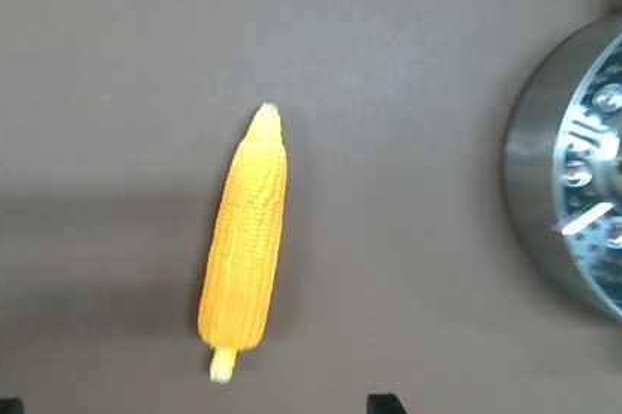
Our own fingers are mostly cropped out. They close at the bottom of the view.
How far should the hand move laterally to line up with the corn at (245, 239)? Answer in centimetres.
Right: 1.9 cm

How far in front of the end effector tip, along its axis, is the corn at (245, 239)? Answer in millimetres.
241 mm

